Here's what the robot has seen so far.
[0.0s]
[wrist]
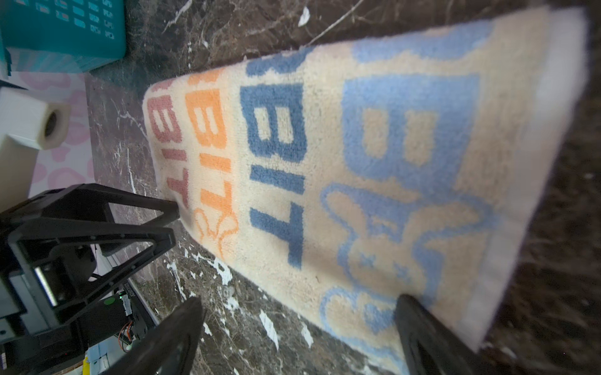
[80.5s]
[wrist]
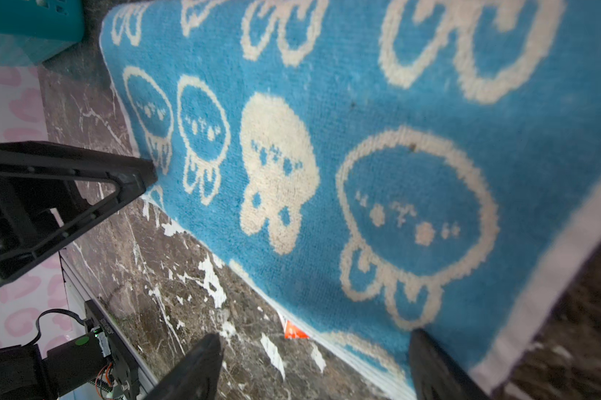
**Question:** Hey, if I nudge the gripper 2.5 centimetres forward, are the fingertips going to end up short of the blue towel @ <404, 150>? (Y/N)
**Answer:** N

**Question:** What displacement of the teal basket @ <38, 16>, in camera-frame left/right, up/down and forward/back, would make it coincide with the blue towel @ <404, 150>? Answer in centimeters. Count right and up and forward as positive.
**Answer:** [28.7, -15.0, -15.1]

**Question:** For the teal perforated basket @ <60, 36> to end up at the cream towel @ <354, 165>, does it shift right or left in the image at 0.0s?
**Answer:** right

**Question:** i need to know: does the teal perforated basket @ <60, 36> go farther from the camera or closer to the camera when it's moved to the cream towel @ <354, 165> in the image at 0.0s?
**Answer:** closer

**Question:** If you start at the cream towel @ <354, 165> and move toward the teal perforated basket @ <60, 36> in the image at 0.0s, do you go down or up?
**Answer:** up

